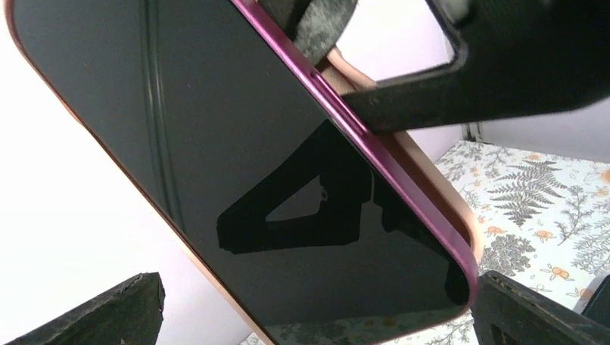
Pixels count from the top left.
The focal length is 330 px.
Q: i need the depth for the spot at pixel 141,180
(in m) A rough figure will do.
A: Around 0.11 m.
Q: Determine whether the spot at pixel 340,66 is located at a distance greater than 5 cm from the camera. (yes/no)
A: Yes
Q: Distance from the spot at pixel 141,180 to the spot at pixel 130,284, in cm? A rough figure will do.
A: It's about 4 cm.
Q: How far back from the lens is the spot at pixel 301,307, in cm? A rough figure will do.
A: 10 cm from the camera.
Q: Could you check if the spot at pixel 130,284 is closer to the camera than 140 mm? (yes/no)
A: Yes
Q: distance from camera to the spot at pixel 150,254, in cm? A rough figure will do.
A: It's 40 cm away.
